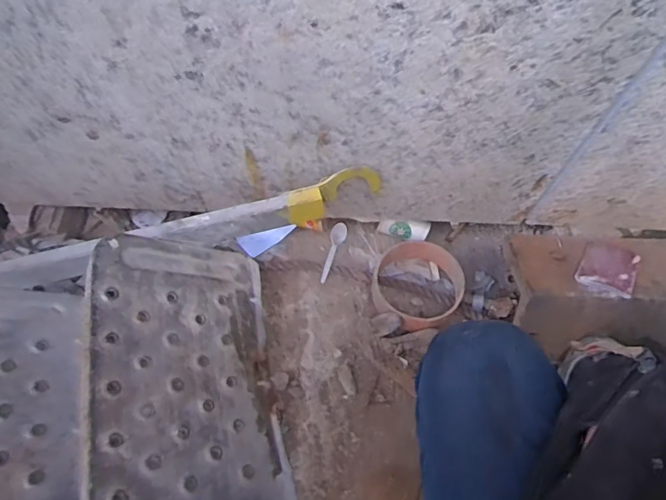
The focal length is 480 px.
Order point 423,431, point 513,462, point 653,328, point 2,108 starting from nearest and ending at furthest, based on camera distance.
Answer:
point 513,462
point 423,431
point 2,108
point 653,328

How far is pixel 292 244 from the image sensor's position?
0.990 metres

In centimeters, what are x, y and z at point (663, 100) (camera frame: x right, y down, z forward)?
(39.3, -17.8, 56.9)

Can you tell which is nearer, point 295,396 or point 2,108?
point 2,108

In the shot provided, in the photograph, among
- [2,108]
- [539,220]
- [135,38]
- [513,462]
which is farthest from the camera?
[539,220]

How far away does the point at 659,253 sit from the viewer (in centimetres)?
79.0

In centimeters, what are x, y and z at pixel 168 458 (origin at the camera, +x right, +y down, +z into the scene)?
(-19.1, 24.2, 55.3)

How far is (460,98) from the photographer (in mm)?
582

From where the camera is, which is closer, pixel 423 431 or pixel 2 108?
pixel 423 431

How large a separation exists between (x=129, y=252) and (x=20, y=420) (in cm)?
25.7

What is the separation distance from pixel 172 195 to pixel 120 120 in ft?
0.628

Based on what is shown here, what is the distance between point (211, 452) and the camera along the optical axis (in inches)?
22.73

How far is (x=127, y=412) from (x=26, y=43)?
0.431 metres

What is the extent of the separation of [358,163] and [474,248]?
14.47 inches

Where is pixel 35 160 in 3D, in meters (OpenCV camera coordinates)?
(-0.467, -0.140, 0.749)

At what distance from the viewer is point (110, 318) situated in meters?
0.589

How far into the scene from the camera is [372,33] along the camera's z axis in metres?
0.500

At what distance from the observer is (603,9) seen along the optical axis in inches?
18.08

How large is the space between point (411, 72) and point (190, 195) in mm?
449

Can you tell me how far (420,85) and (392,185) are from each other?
0.219 metres

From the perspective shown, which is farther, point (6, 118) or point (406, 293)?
point (406, 293)

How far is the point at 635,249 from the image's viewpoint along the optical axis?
0.802 metres

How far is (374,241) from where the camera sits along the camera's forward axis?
3.181 feet
